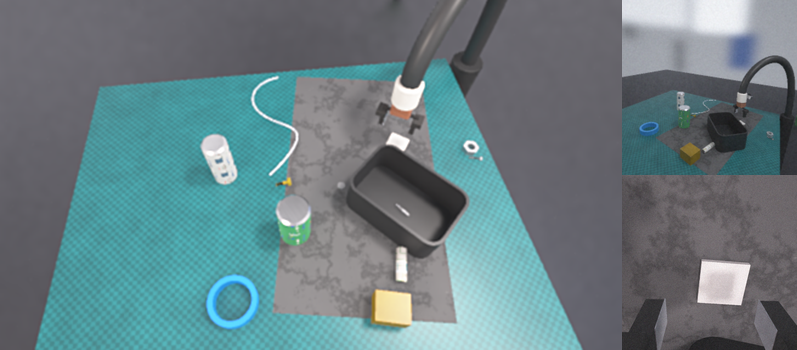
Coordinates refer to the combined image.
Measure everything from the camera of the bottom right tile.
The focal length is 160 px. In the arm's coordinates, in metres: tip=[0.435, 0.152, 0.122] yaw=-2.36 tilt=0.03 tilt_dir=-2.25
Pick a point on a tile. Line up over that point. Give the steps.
Tile: at (722, 281)
Where the gripper would land: (706, 278)
Offset right in the image: about 0.017 m
Offset up in the image: about -0.004 m
Image right, in the arm's axes = (cos(yaw), sin(yaw)) = (cos(-2.36), sin(-2.36)) = (-0.710, -0.704)
Image up, in the arm's axes = (-sin(yaw), cos(yaw)) = (0.704, -0.710)
Move = offset right * image right + offset up * image up = 0.017 * (-0.710, -0.704) + (-0.004) * (0.704, -0.710) = (-0.015, -0.009) m
Goal = tip + move = (0.435, 0.152) + (-0.015, -0.009) = (0.420, 0.143) m
Distance to move = sqrt((-0.015)^2 + (-0.009)^2) = 0.017 m
Lined up to begin with (within 0.02 m)? 0.017 < 0.02, so yes
